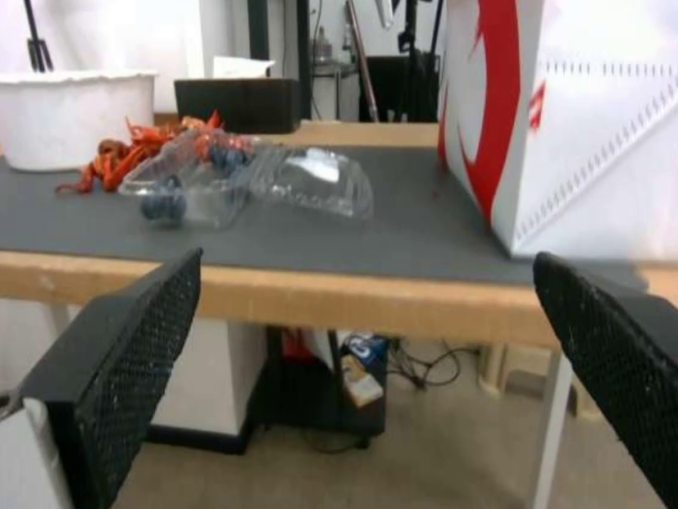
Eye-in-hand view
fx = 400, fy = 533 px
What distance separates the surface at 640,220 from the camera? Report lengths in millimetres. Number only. 296
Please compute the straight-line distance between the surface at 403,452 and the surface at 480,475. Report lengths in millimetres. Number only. 223
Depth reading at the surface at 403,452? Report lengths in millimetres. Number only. 1237
